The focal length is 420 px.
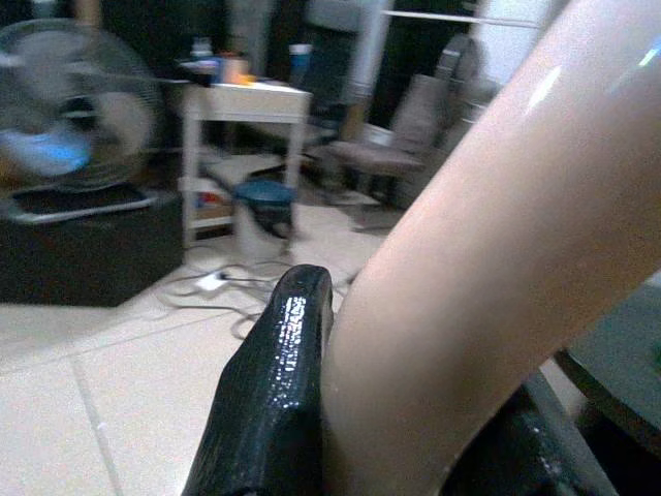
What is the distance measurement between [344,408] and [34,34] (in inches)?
48.54

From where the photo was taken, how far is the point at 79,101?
1022 mm

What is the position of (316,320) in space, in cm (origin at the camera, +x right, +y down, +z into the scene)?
(-0.2, 1.3, 6.9)

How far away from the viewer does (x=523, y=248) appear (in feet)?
0.17

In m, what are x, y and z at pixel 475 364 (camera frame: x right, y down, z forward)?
(0.019, 0.016, 0.055)

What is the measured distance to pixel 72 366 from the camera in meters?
1.02

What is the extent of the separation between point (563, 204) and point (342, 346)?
34 mm

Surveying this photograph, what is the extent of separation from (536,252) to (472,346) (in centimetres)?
1.5

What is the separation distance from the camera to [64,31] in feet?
3.25

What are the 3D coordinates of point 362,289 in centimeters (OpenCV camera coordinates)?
(0.5, 0.7, 6.1)

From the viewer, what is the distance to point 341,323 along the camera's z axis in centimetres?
6.2

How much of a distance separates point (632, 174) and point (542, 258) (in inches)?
0.54

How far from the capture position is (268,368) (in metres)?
0.06

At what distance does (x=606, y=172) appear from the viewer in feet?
0.16

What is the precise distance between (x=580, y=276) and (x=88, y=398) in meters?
1.13

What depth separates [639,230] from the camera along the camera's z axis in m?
0.05

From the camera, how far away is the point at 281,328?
0.212 ft
